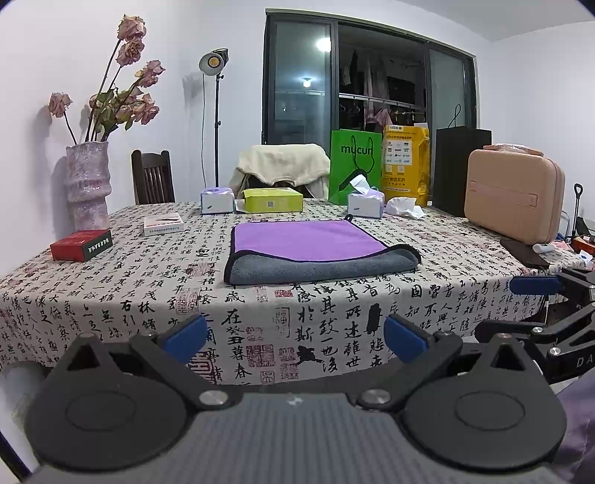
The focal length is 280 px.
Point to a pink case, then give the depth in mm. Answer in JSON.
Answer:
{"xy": [515, 196], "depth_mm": 550}

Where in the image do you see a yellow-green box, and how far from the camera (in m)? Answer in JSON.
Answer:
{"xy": [272, 200], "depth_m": 0.809}

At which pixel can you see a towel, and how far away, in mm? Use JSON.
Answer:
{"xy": [315, 251], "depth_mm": 486}

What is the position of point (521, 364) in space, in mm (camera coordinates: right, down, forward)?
(71, 37, 60)

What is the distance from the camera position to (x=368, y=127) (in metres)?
3.358

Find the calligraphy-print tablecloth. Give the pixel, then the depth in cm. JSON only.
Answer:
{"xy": [148, 293], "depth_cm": 32.8}

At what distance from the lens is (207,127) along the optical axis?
6.272 ft

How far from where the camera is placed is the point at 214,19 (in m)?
1.705

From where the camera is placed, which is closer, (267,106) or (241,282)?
(241,282)

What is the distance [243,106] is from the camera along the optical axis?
6.708 feet

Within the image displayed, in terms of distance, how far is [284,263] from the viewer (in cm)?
38.5

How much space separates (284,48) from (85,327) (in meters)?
2.636

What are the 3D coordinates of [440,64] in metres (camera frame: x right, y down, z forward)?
(1.591, -2.012, 2.244)

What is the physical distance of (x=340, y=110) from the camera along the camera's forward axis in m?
2.958

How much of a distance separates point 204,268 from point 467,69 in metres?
3.503

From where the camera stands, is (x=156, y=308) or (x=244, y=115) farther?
(x=244, y=115)

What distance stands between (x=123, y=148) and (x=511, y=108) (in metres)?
3.930

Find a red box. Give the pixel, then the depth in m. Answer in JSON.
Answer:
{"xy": [80, 245], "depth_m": 0.403}

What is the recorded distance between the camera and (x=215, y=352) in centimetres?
33.3

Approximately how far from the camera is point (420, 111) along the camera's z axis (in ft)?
9.945

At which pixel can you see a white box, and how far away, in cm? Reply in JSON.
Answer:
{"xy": [163, 224], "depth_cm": 59.6}

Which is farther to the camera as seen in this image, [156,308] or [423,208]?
[423,208]

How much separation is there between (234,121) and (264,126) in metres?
0.300
